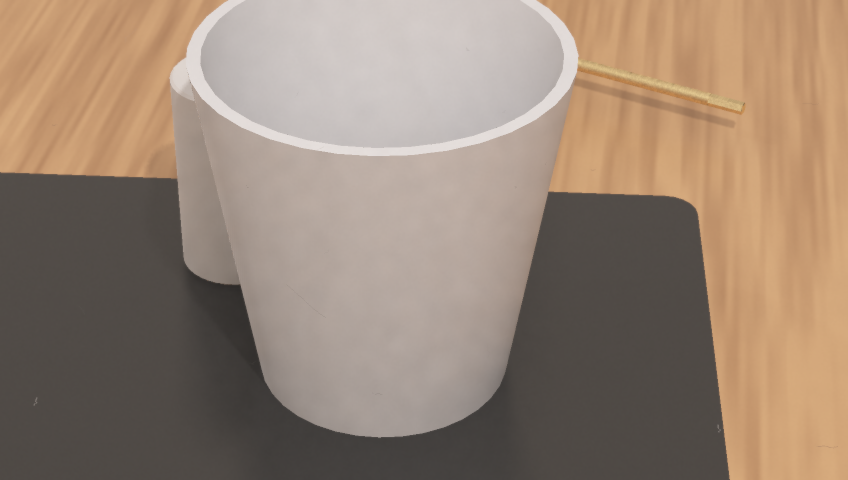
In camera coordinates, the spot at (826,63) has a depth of 56.8 centimetres.
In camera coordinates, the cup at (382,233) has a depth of 38.3 centimetres.
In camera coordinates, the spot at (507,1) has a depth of 42.5 centimetres.
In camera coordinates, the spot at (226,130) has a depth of 38.2 centimetres.
